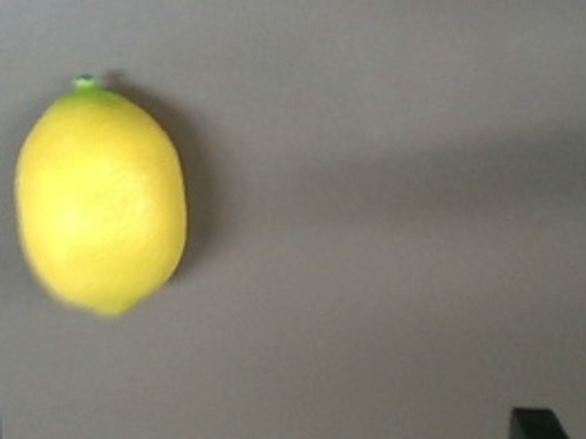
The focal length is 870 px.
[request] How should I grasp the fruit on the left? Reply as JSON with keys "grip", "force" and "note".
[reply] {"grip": "across the middle, on the two long sides", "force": "gentle to moderate", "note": "it can roll, so centre the jaws before closing"}
[request] What's the distance from my viewpoint to the lemon near [101, 199]?
[reply] The camera sees the lemon near [101, 199] at a depth of 31.8 cm.
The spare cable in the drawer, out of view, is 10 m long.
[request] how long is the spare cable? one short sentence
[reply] The spare cable is 10 m long.
[request] distance from camera to the spot at [157, 85]?
[reply] The distance between the camera and the spot at [157, 85] comes out to 37.3 cm.
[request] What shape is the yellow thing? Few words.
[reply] Oval, slightly pointed ends
[request] Are the camera and the spot at [388, 21] more than 19 cm apart?
[reply] Yes
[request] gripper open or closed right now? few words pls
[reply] Can't tell from this view
